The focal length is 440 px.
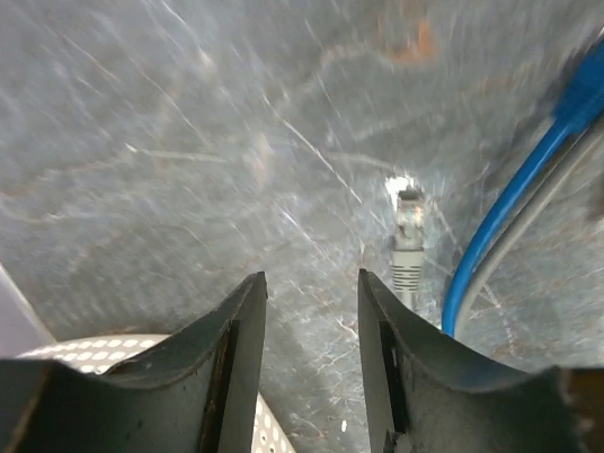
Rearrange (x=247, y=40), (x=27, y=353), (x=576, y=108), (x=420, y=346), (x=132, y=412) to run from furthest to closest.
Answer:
(x=27, y=353)
(x=247, y=40)
(x=576, y=108)
(x=420, y=346)
(x=132, y=412)

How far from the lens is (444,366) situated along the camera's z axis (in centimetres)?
7.3

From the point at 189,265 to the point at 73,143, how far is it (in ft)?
0.261

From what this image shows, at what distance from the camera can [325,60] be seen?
0.161 m

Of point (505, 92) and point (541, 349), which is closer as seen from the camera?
point (505, 92)

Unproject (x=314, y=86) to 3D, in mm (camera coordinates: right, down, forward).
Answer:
(5, -53, 167)

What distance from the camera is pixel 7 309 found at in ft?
0.947

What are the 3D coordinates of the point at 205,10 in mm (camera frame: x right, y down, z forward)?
(-36, -80, 163)

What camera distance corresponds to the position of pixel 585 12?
0.134 m

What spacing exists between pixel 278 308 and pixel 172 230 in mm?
66

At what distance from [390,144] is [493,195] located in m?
0.045

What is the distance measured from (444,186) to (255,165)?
79mm

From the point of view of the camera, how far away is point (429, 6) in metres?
0.144

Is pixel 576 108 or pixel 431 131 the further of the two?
pixel 431 131

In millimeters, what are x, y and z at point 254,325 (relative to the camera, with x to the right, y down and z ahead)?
(-12, 25, 114)

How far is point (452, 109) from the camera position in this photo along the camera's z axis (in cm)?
15.9

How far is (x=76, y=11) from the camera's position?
176 millimetres

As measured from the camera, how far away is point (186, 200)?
0.209 m

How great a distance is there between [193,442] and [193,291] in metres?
0.183

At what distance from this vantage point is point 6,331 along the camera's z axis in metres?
0.303

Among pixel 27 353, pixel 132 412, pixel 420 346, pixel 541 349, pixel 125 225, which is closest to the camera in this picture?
pixel 132 412

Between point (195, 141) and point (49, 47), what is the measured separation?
0.235 feet

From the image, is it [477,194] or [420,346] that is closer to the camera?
[420,346]
